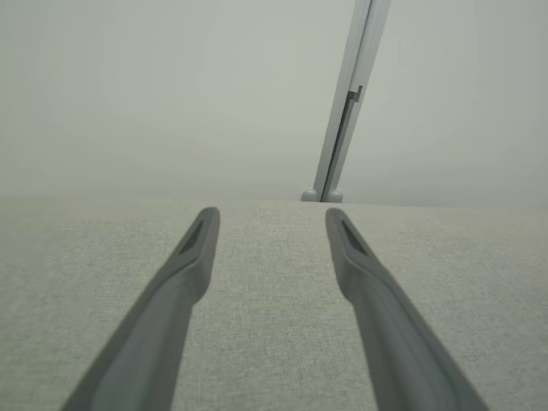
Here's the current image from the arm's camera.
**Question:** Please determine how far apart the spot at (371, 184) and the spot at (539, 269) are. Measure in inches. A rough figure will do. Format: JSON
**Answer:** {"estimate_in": 18}

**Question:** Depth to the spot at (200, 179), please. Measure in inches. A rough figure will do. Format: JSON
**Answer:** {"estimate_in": 27}

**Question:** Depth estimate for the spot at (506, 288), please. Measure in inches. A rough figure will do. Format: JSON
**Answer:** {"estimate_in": 11}

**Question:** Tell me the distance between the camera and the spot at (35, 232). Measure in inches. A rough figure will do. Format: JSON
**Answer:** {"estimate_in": 11}

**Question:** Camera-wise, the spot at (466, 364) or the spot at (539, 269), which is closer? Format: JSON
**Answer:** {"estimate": "spot at (466, 364)"}

